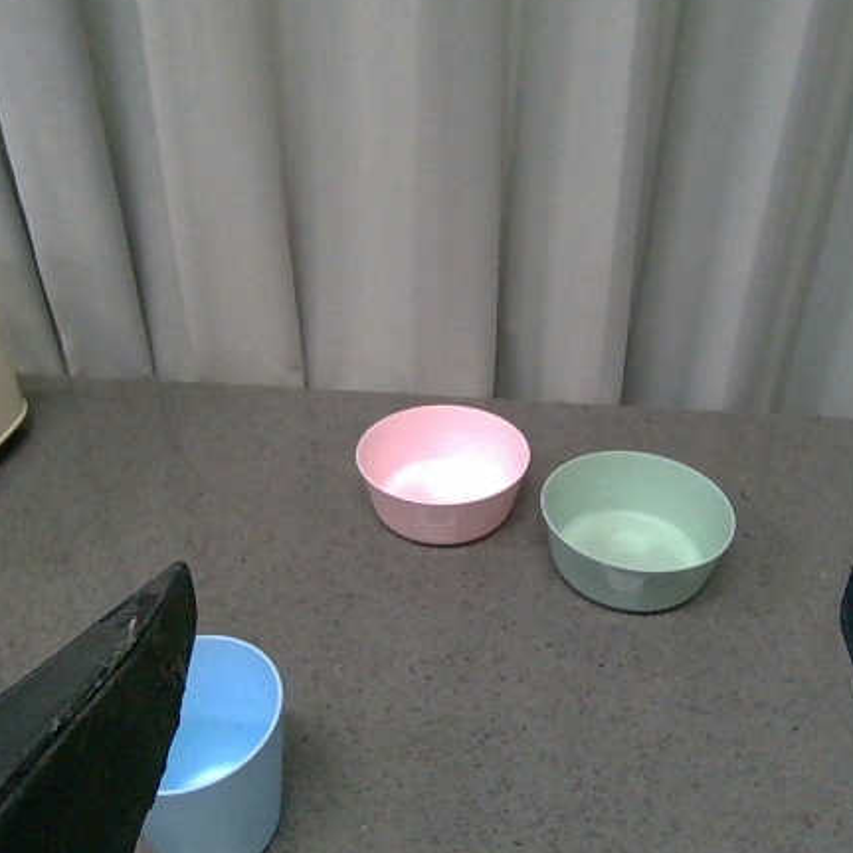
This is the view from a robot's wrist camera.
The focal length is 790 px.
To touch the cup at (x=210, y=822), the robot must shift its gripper ten centimetres left, twenty-two centimetres down and eleven centimetres forward.
